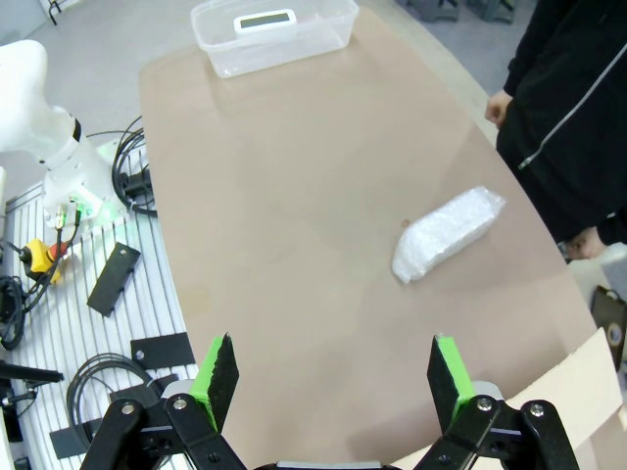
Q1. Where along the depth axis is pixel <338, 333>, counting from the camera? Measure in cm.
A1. around 46.7 centimetres

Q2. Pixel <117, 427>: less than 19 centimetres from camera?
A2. yep

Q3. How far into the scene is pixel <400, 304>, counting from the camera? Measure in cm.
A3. around 48.1 centimetres

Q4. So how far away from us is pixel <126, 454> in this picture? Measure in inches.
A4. around 3.2 inches

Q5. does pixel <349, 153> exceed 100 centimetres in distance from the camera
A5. nope

